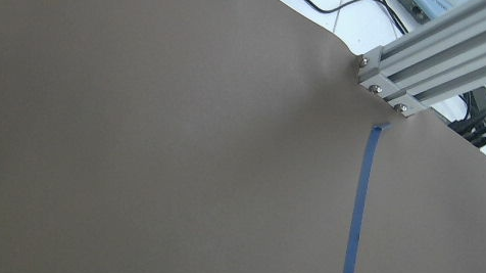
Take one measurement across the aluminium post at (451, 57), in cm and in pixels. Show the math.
Actual span ≈ 6.4 cm
Edges: (433, 21), (468, 90)
Apparent span = √((468 − 433)² + (90 − 21)²) = 77 px
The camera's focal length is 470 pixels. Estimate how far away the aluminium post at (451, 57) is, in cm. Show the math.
Depth = focal length × actual span ÷ apparent span = 470 × 6.4 ÷ 77 = 39.1 cm
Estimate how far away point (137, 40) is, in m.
0.327
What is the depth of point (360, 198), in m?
0.382
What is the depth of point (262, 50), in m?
0.381
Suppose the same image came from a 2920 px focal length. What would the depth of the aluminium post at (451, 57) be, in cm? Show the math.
Depth = focal length × actual span ÷ apparent span = 2920 × 6.4 ÷ 77 = 242.7 cm
